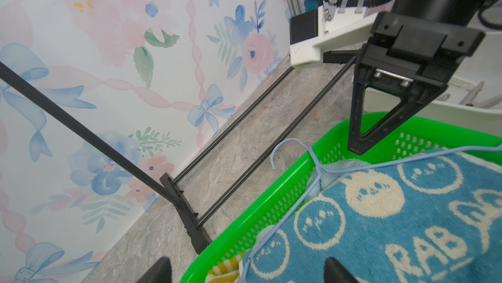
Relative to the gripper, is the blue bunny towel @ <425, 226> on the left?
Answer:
No
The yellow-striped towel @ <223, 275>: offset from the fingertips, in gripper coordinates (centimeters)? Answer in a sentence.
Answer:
In the end effector's own frame, reaching the yellow-striped towel @ <223, 275> takes a move of 3.3 cm to the left, 13.9 cm down and 8.4 cm forward.
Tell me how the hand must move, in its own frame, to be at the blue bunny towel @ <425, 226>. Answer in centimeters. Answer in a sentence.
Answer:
Measured from the fingertips in the end effector's frame, the blue bunny towel @ <425, 226> lies 14.2 cm to the right, 3.2 cm down and 5.3 cm forward.
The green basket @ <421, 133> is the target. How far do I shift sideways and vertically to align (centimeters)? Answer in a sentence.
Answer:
Move 20.0 cm to the right and 0.6 cm up to align with the green basket.
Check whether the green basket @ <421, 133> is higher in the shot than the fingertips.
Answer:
Yes.
